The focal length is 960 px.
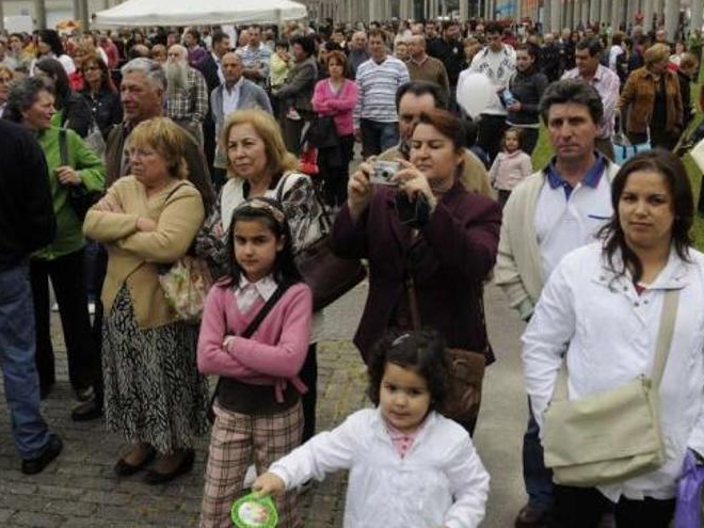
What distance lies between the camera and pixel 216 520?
4.05 meters

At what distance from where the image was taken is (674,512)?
10.6 ft

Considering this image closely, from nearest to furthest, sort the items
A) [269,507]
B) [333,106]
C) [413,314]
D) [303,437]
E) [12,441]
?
1. [269,507]
2. [413,314]
3. [303,437]
4. [12,441]
5. [333,106]

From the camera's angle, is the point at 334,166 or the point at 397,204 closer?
the point at 397,204

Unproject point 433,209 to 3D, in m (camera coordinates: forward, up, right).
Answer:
(3.39, 0.19, 0.29)

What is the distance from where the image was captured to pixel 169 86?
9.23 m

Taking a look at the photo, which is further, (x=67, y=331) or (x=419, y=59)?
(x=419, y=59)

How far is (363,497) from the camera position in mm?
3287

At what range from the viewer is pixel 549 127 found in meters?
4.01

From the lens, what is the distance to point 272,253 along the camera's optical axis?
13.1 feet

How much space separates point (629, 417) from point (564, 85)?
1542 mm

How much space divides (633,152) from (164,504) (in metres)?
5.91

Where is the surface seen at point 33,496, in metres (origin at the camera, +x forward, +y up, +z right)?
(4.93, -1.20, -1.64)

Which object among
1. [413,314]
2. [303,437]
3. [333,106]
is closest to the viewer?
[413,314]

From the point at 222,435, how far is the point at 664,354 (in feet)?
6.26

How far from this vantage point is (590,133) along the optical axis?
395cm

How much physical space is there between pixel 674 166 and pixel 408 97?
1.62m

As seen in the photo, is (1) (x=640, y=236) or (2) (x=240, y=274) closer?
(1) (x=640, y=236)

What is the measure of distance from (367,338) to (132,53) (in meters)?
14.4

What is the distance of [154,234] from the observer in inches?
180

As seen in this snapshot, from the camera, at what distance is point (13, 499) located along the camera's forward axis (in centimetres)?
489

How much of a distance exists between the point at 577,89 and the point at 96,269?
4.07 meters

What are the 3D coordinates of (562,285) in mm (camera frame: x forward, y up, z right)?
(3253, -73, 717)
